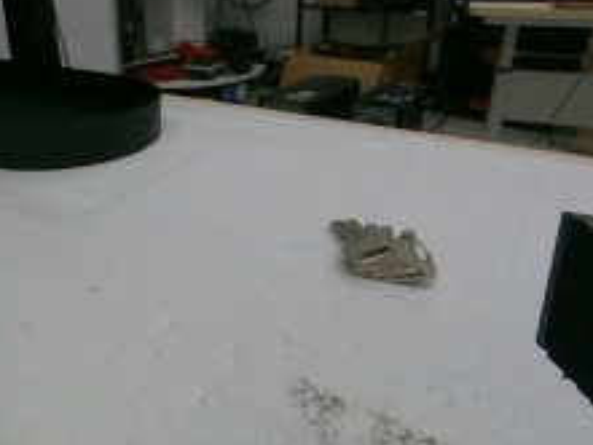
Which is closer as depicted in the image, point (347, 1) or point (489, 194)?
point (489, 194)

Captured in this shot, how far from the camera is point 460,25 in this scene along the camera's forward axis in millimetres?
2686

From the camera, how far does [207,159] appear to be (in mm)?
385

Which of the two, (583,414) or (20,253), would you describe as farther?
(20,253)

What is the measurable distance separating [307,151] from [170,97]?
18.1 cm

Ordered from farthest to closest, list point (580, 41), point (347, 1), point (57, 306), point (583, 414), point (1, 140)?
point (347, 1) > point (580, 41) > point (1, 140) > point (57, 306) > point (583, 414)

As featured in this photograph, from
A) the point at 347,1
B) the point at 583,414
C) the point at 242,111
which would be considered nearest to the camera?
the point at 583,414

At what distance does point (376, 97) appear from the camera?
183.7 cm

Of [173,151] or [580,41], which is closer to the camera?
[173,151]

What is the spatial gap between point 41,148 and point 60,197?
0.162 ft

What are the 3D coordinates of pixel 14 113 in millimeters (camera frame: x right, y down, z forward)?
(-238, -92, 461)

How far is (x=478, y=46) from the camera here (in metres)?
2.695

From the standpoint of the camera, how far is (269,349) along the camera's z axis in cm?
21.2

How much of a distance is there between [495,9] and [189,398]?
1307mm

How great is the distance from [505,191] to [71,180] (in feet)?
0.837

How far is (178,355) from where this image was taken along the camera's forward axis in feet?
0.673

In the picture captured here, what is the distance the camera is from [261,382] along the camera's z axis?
19.7cm

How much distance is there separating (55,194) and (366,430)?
230 mm

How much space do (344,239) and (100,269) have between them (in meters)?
0.117

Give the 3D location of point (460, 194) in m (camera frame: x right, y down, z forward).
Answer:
(0.090, -0.016, 0.348)

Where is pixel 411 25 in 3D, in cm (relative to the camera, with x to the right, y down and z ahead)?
(56.5, -99.3, 304.0)

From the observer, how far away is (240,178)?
35.8 centimetres

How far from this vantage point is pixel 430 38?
2.715 meters
